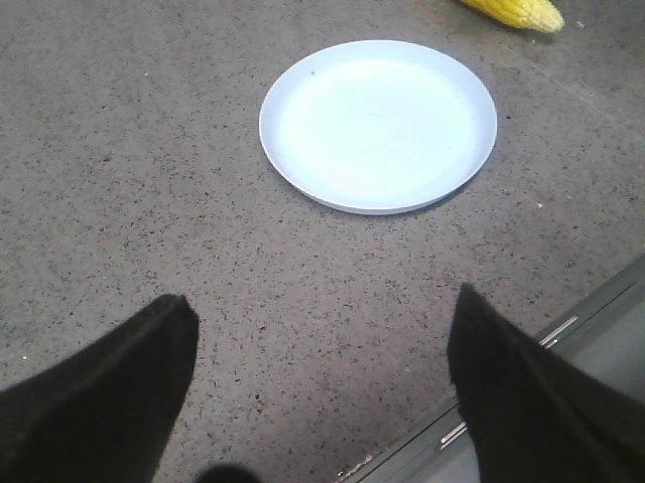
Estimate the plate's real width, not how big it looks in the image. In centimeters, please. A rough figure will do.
18 centimeters or so.

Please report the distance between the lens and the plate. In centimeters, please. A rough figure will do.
Maybe 40 centimeters.

